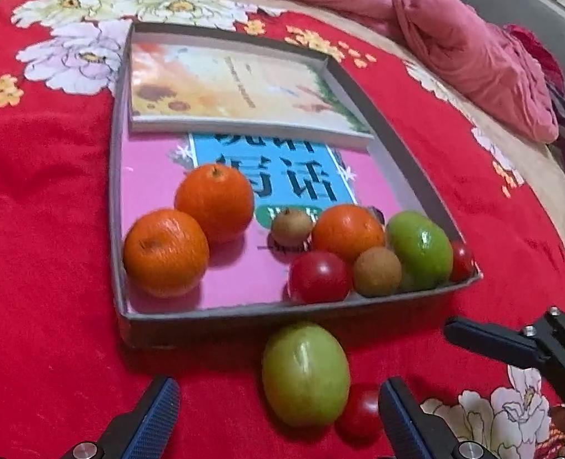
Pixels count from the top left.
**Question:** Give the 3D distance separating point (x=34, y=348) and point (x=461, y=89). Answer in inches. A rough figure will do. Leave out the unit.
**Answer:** 33

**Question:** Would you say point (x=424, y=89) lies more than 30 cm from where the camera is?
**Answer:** yes

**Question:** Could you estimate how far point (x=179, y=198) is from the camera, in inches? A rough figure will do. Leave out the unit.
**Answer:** 6

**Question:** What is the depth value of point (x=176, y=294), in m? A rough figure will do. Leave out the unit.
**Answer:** 0.14

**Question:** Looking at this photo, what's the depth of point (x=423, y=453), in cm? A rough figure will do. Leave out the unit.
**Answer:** 6

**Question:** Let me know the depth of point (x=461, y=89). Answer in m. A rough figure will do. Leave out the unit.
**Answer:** 0.65

